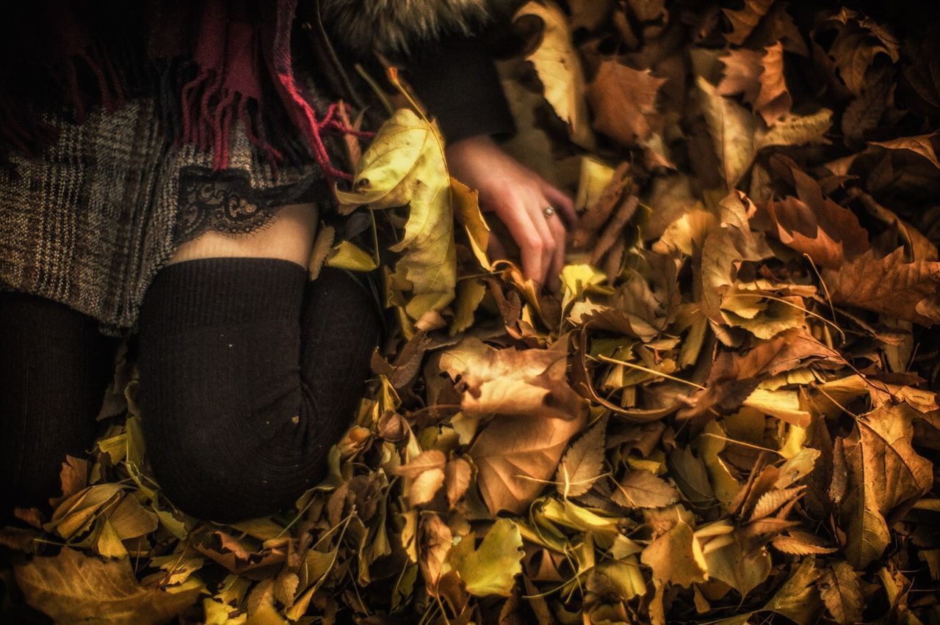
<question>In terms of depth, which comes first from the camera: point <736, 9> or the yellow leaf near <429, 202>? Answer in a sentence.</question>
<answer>The yellow leaf near <429, 202> is in front.</answer>
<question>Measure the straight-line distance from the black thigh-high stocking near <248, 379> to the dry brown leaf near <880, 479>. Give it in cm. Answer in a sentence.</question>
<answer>The distance is about 57.2 centimeters.</answer>
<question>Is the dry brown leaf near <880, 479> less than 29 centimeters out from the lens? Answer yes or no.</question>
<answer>no</answer>
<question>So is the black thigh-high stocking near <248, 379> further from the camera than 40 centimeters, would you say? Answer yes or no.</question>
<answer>yes</answer>
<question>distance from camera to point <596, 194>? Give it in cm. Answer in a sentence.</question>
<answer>It's roughly 76.4 centimeters from the lens.</answer>
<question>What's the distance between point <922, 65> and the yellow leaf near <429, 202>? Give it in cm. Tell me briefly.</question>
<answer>~51.4 centimeters</answer>
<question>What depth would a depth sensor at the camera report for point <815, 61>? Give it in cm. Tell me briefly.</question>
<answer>Around 78.7 centimeters.</answer>
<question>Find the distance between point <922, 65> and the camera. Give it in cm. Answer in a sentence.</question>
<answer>Its depth is about 75.4 centimeters.</answer>
